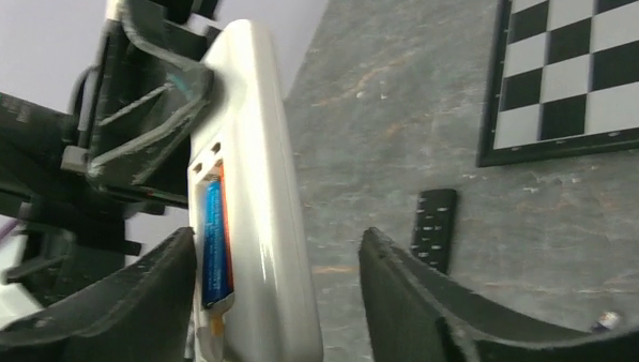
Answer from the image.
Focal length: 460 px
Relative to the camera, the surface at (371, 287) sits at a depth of 13 centimetres.
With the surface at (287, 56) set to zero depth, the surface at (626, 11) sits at -46 centimetres.
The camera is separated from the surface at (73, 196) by 29 centimetres.
